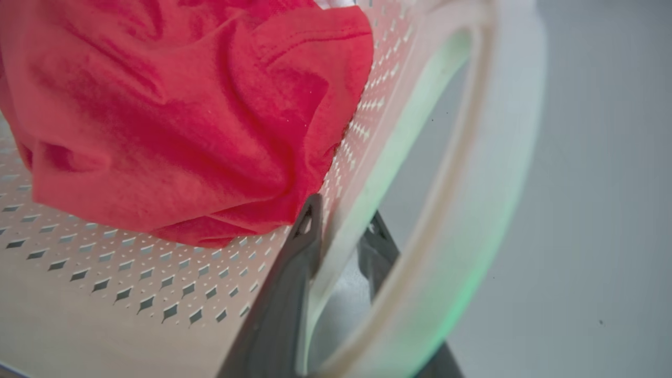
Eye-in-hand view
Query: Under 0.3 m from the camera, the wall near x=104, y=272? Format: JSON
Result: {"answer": true}
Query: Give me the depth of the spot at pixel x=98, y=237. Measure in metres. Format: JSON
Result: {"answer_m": 0.162}
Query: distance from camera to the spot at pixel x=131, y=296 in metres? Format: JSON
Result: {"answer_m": 0.152}
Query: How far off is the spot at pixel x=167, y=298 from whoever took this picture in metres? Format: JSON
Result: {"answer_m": 0.158}
